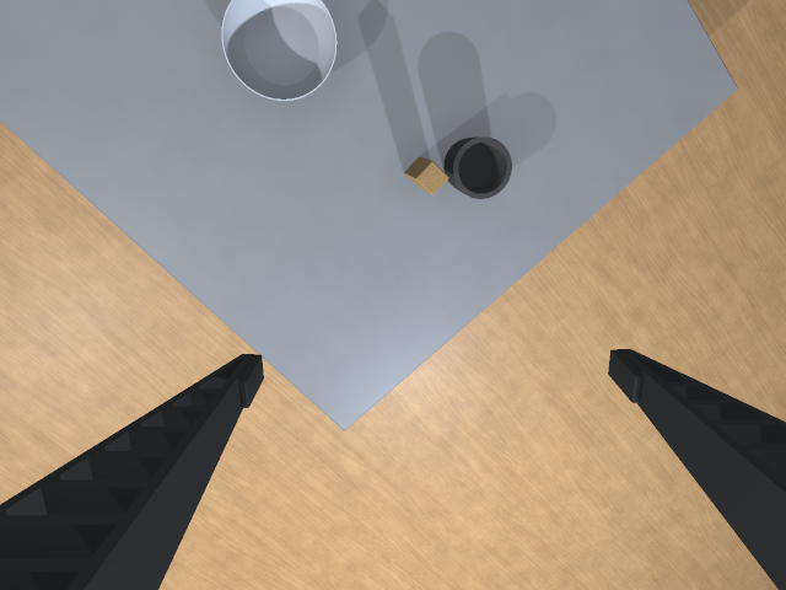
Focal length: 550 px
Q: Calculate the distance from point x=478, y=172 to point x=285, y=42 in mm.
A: ~212mm
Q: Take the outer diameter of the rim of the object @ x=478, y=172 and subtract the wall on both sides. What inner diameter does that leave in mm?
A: ~46mm
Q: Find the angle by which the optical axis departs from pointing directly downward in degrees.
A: ~19°
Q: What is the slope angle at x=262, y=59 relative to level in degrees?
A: ~0°
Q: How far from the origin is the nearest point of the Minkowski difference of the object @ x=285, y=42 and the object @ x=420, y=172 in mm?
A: ~109mm
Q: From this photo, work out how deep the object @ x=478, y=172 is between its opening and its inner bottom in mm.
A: ~38mm
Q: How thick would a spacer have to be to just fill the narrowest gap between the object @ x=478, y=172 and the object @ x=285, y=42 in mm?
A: ~129mm
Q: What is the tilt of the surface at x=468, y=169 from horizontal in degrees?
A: ~0°
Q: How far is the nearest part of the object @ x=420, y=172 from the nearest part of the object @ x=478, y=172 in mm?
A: ~9mm
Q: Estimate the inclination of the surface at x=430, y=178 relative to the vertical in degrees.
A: ~89°
